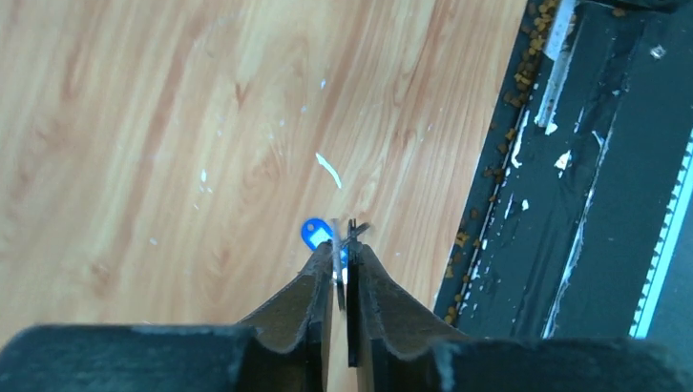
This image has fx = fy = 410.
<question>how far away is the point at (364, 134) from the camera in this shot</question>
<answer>~33.3 cm</answer>
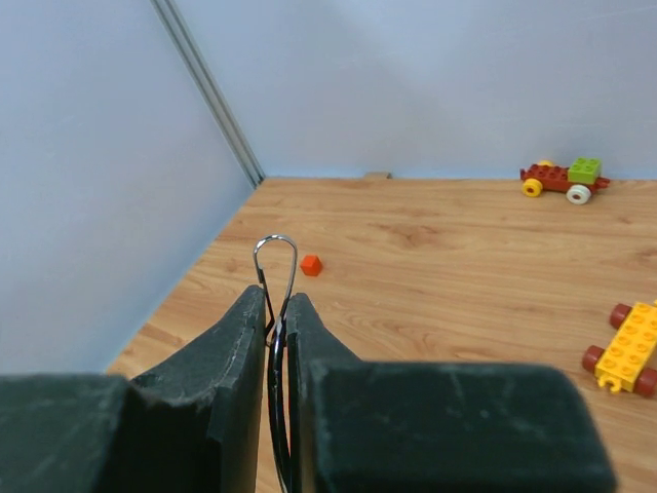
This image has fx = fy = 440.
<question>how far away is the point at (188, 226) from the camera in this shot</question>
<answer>~94.4 cm</answer>
